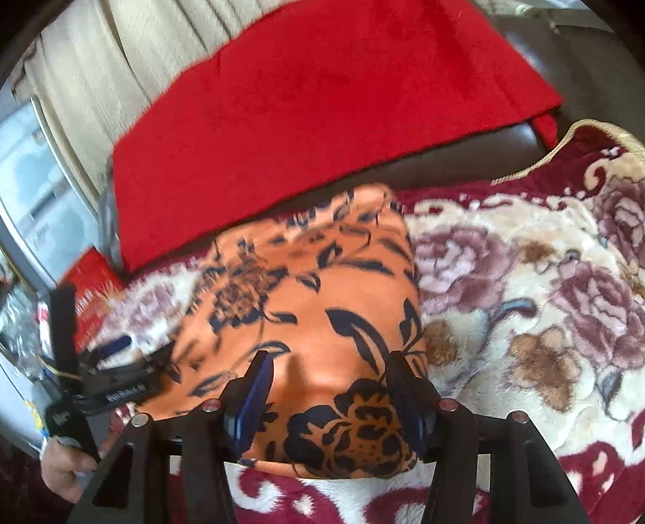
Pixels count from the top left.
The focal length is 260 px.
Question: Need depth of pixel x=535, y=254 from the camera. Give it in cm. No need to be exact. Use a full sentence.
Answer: Relative to the camera, pixel x=535, y=254 sits at a depth of 19 centimeters.

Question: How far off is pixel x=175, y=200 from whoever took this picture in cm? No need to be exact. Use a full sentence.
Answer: Pixel x=175, y=200 lies at roughly 58 centimeters from the camera.

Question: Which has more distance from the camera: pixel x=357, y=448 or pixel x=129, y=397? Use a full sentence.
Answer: When pixel x=129, y=397 and pixel x=357, y=448 are compared by camera distance, the farther is pixel x=129, y=397.

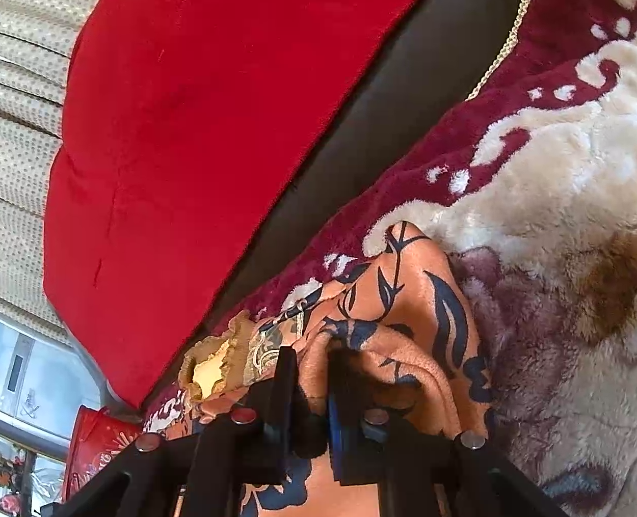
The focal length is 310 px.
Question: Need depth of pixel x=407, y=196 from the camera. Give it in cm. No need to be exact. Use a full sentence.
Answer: Relative to the camera, pixel x=407, y=196 sits at a depth of 21 centimeters.

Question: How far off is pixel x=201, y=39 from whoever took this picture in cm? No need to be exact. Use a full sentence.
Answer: Pixel x=201, y=39 lies at roughly 27 centimeters from the camera.

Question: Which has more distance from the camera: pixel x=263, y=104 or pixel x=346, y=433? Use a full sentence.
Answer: When pixel x=346, y=433 and pixel x=263, y=104 are compared by camera distance, the farther is pixel x=263, y=104.

